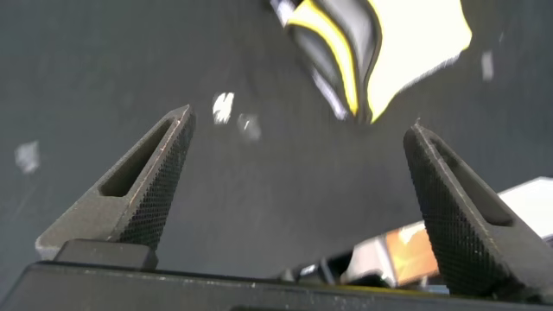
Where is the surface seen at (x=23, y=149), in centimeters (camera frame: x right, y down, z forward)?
(-25.6, -0.5, 28.5)

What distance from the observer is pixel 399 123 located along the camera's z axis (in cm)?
33.8

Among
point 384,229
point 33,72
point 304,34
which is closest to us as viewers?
point 304,34

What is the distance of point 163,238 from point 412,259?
0.31 m

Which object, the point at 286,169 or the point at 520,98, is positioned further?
the point at 520,98

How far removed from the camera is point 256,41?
1.010 feet

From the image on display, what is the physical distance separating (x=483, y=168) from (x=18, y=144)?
54.1 centimetres

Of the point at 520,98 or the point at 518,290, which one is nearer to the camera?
the point at 518,290

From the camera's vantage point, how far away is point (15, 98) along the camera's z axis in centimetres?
28.1

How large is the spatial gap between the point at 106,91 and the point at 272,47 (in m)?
0.18

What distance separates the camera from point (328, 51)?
0.786 feet

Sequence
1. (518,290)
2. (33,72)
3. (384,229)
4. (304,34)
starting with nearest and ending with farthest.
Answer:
(518,290), (304,34), (33,72), (384,229)

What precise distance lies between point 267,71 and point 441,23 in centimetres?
17.8

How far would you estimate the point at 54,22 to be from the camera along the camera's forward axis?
0.926 feet

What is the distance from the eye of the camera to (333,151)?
0.33 m

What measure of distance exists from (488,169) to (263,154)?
29.6 centimetres

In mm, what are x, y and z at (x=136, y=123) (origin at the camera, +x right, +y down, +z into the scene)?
(-145, -32, 298)

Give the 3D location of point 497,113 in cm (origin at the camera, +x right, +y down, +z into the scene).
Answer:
(29.1, -5.2, 35.6)

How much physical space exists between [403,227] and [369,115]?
0.562ft

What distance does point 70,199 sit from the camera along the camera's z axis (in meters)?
0.29

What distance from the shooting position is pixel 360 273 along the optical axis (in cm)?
35.1

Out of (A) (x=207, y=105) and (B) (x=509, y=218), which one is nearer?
(B) (x=509, y=218)

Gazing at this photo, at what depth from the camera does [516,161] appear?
36.5cm
